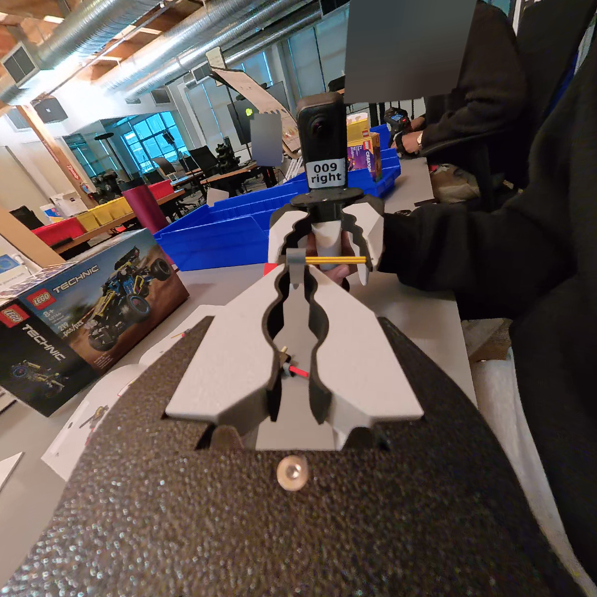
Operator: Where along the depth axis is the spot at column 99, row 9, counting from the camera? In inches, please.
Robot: 118.3 in, roughly.
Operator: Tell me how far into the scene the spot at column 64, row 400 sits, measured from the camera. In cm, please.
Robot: The spot at column 64, row 400 sits about 33.6 cm away.
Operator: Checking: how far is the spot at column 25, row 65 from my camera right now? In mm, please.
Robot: The depth is 3641 mm.
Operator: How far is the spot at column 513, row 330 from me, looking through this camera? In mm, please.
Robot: Roughly 271 mm from the viewpoint.
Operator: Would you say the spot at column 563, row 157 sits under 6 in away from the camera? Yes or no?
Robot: no
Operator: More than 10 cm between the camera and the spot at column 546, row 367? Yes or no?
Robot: yes
